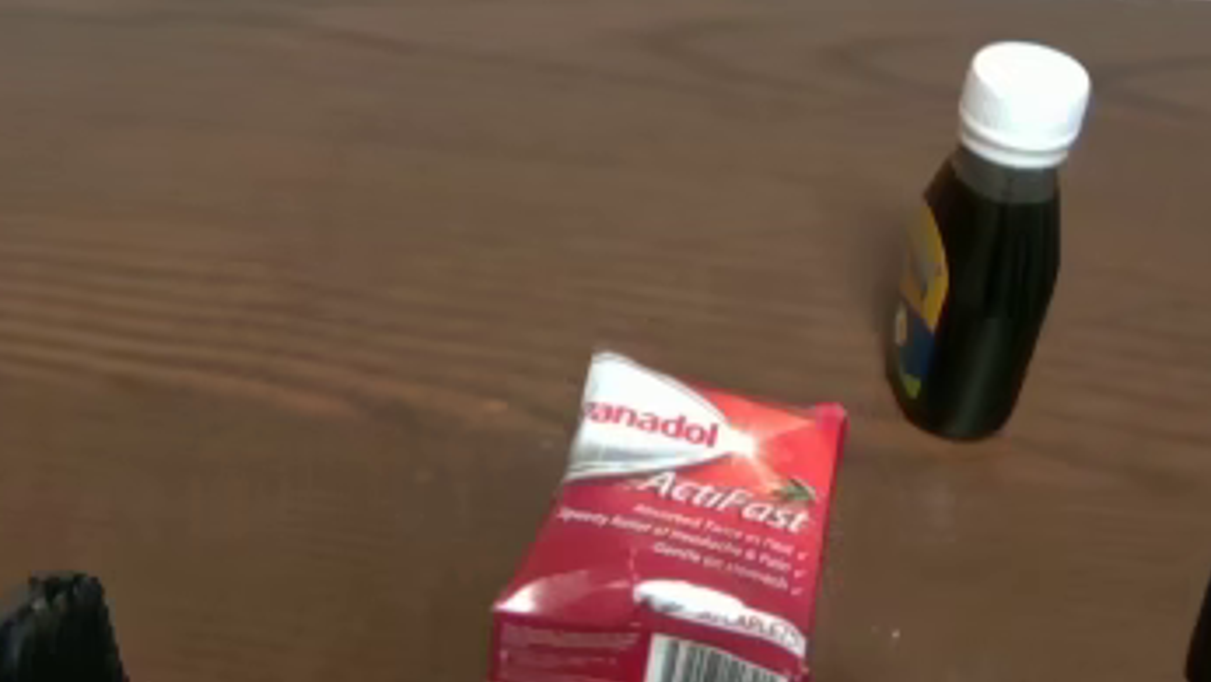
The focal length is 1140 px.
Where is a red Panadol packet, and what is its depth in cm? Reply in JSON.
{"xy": [656, 610], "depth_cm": 24.1}
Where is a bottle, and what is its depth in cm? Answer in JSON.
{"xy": [988, 222], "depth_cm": 28.6}
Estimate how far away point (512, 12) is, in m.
0.543
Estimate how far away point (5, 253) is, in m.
0.385
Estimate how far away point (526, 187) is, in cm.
42.5
